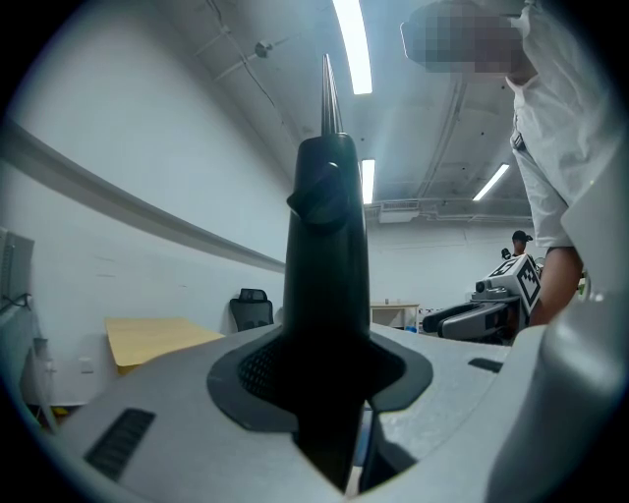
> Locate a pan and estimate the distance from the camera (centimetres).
Pan not visible
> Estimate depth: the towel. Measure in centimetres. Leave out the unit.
No towel in this image
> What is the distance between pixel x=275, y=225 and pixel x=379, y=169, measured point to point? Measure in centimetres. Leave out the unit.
245
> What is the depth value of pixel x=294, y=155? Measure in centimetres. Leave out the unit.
231
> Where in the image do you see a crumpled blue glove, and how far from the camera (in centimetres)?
No crumpled blue glove visible
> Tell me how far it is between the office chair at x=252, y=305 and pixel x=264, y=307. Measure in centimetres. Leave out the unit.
18
